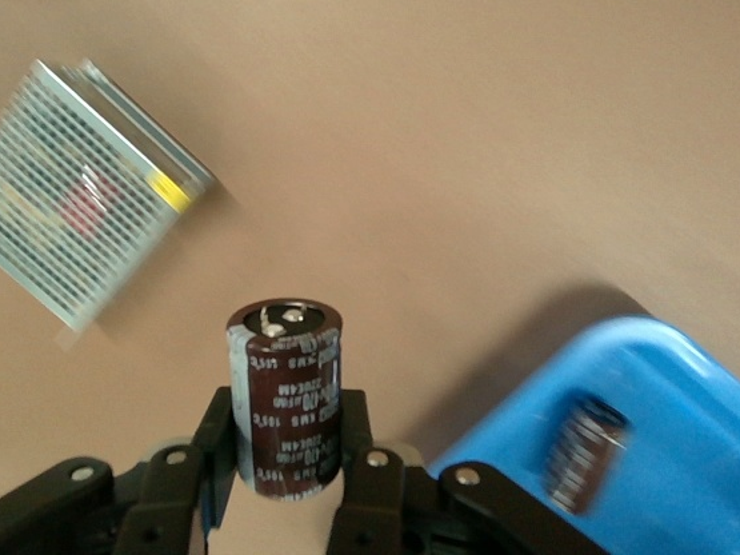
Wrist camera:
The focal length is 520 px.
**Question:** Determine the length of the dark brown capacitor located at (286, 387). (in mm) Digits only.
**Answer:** 53

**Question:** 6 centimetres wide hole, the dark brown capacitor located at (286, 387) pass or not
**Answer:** Yes

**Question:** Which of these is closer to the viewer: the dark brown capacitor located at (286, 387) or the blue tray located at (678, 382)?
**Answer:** dark brown capacitor

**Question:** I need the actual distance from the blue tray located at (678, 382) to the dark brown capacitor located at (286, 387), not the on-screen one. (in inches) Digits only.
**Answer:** 10.9

